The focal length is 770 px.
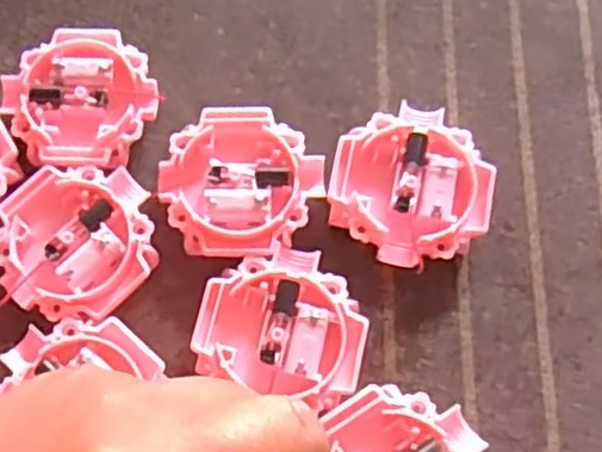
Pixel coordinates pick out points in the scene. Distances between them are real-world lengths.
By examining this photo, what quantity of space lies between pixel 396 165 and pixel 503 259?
48 mm

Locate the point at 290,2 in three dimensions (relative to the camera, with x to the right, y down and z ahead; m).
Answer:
(-0.005, -0.086, 0.299)

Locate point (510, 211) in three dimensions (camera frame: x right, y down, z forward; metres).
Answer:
(0.071, -0.005, 0.281)

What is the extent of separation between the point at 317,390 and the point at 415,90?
118mm

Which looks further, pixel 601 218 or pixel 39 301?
pixel 601 218

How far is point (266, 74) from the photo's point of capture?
290 mm

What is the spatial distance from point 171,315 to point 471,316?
3.94 inches

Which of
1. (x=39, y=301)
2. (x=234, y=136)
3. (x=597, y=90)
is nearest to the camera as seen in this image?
(x=39, y=301)

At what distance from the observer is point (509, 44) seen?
300 mm

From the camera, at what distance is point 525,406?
0.859 ft

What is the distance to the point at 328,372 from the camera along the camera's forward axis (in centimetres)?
24.6

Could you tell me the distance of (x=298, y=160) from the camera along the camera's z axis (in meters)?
0.27

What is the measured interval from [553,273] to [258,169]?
0.345 feet

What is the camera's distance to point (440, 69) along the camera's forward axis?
0.29 metres

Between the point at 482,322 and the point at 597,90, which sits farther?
the point at 597,90

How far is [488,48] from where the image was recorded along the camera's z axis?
0.982 feet

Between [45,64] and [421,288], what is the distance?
0.502 feet

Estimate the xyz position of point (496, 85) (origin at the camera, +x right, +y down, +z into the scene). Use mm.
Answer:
(70, -52, 296)

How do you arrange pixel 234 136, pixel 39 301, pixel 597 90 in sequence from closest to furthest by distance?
pixel 39 301 → pixel 234 136 → pixel 597 90

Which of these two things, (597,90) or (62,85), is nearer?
(62,85)

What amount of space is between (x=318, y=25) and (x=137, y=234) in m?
0.11

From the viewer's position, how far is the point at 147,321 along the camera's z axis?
0.26 meters

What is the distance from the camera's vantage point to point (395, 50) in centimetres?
29.6
